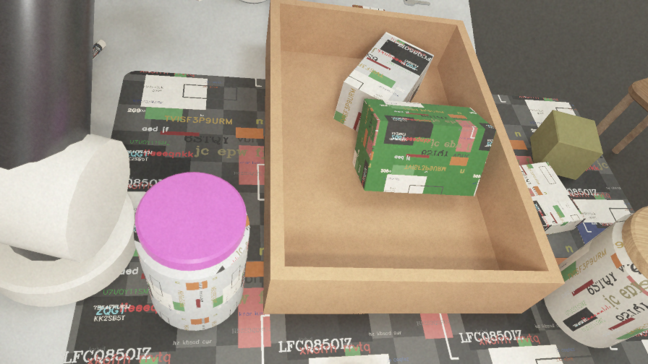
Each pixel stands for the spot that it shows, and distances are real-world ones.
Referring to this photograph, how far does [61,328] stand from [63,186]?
148 millimetres

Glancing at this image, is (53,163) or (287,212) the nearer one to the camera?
(53,163)

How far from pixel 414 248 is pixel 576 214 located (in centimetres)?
19.9

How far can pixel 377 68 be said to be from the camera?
55.6 cm

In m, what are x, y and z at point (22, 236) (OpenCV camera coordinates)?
(-0.209, 0.038, 0.324)

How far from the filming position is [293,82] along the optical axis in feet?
1.995

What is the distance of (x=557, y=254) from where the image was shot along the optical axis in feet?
1.726

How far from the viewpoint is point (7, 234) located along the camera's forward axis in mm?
325

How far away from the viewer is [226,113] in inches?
22.04

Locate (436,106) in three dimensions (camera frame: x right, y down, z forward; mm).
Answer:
(125, -84, 519)

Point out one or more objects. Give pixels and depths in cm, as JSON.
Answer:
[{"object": "box", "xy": [382, 77], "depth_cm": 54.8}, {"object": "block", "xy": [566, 144], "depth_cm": 55.5}, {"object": "jar", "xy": [193, 248], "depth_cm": 30.9}]

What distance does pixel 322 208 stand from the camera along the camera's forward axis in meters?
0.501

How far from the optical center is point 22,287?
0.369m

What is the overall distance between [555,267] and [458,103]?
26.0cm

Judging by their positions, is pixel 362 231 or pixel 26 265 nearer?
pixel 26 265

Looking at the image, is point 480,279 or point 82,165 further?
point 480,279

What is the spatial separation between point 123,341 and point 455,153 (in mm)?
357

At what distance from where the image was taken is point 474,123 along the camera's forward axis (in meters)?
0.483
